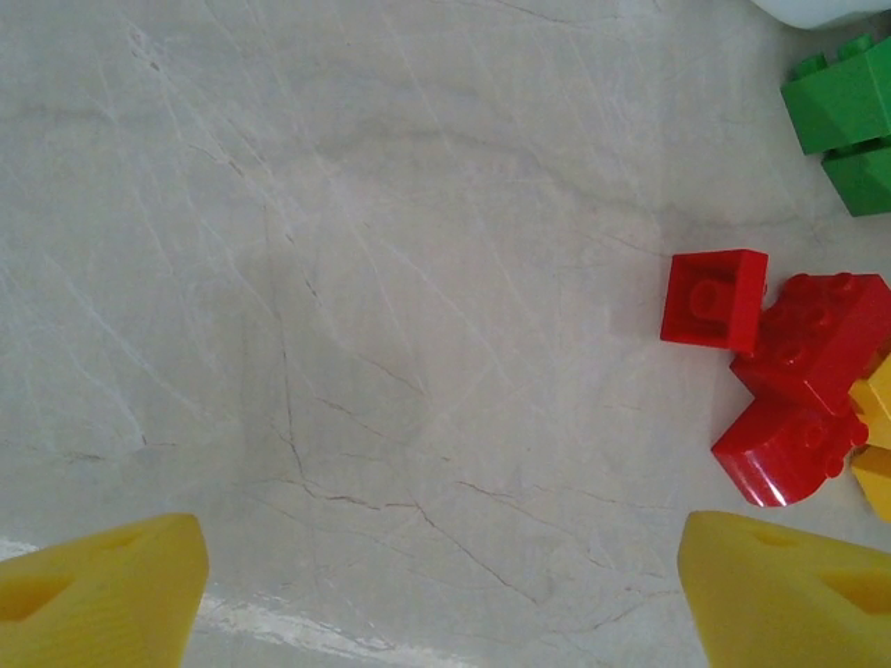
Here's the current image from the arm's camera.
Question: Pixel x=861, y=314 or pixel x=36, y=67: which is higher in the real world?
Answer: pixel x=861, y=314

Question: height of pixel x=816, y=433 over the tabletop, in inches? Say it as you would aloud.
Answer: one inch

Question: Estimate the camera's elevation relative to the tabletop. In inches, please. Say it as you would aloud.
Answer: six inches

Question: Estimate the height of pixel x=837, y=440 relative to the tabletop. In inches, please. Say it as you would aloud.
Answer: one inch

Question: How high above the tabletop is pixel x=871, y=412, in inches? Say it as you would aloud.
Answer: one inch

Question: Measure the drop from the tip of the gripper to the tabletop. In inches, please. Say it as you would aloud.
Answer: three inches

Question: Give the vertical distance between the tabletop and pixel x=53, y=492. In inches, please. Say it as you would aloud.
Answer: zero inches

